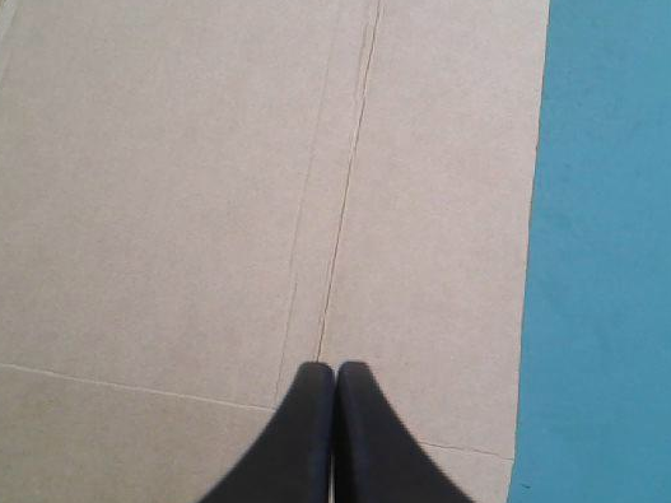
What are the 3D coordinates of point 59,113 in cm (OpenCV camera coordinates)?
(-13.4, -6.7, 30.5)

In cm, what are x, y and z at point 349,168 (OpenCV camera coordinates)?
(0.7, -4.3, 32.3)

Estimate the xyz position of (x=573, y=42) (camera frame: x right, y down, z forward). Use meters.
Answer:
(0.138, -0.121, 0.368)

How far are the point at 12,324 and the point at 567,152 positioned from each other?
29.1 centimetres

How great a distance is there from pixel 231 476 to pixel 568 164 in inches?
12.19

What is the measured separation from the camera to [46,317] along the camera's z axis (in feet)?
0.918

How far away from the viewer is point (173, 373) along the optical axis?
28.3 centimetres

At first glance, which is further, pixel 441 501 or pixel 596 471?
pixel 596 471

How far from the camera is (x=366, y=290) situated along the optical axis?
0.308 meters

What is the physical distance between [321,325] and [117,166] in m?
0.125

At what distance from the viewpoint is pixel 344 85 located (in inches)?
13.20

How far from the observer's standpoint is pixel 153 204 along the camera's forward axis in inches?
11.85

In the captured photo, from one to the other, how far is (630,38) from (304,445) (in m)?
0.371

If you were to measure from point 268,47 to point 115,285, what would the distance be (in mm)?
147

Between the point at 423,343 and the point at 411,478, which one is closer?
the point at 411,478

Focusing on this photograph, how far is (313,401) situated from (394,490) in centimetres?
2.6

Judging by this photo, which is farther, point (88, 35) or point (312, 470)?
point (88, 35)

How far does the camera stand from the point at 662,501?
306 mm

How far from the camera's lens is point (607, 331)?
32.4 cm

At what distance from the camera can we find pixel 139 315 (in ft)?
0.941

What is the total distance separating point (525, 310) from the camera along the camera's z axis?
32.0 centimetres
